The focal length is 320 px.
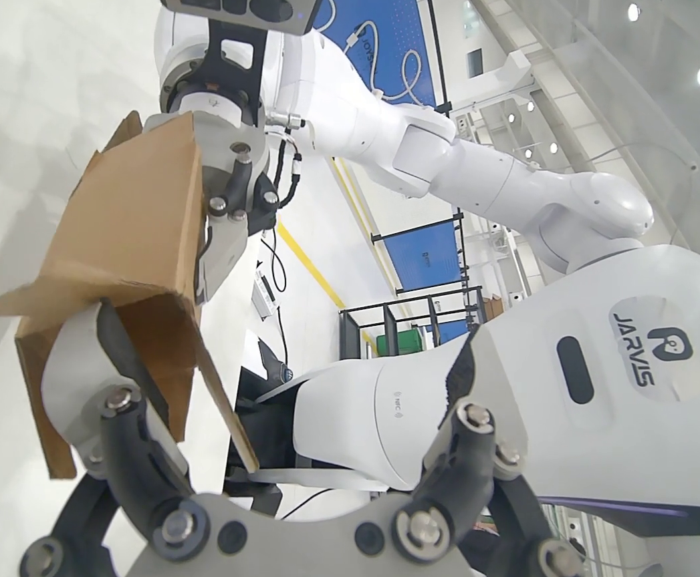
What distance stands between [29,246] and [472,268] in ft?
16.714

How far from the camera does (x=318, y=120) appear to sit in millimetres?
309

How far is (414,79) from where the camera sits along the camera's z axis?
2.787 metres

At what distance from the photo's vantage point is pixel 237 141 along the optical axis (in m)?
0.183

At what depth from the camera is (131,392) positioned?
0.244 ft

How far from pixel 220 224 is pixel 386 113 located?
0.940 feet

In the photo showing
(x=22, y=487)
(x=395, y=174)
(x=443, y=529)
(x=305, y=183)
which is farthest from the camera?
(x=305, y=183)

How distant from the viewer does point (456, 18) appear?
4.926 meters

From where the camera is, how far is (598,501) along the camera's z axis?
31.3 cm

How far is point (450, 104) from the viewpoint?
9.839 ft

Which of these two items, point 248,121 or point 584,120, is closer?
point 248,121

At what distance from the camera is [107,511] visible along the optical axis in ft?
0.219

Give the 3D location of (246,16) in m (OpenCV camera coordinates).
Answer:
(-0.044, -0.117, 0.135)

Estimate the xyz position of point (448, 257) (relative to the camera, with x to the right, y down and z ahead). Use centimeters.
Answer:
(124.8, -39.1, 433.2)

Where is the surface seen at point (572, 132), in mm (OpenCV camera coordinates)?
(2900, -2034, 4546)

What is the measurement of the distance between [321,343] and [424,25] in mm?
2538

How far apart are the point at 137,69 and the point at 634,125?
5.285 m

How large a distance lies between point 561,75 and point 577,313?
5845 millimetres

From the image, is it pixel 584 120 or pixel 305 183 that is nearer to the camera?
pixel 305 183

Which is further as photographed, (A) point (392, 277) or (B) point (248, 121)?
(A) point (392, 277)

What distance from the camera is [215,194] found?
17.1cm

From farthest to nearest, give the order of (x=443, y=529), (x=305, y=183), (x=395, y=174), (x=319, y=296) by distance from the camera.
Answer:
(x=305, y=183), (x=319, y=296), (x=395, y=174), (x=443, y=529)

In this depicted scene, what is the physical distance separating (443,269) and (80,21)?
443.0 centimetres
